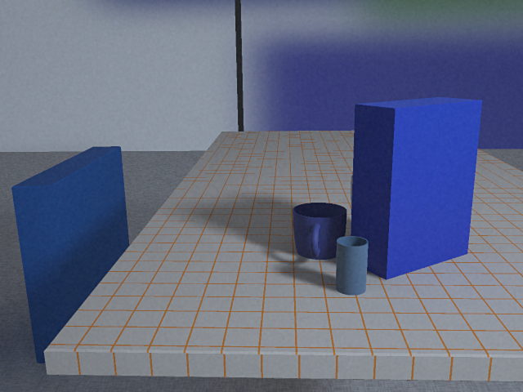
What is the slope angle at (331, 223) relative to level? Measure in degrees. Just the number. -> 89
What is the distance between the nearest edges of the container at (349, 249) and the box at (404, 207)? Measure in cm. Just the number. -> 4
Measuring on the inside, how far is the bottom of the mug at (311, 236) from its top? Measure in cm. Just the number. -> 6
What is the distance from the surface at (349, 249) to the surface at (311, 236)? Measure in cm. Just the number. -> 9
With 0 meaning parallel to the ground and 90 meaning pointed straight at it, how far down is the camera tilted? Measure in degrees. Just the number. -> 15
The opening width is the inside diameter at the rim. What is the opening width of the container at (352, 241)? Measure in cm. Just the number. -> 3
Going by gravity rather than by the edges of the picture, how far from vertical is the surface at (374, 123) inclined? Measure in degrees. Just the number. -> 0
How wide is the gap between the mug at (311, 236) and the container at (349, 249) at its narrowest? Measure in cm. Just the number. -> 5
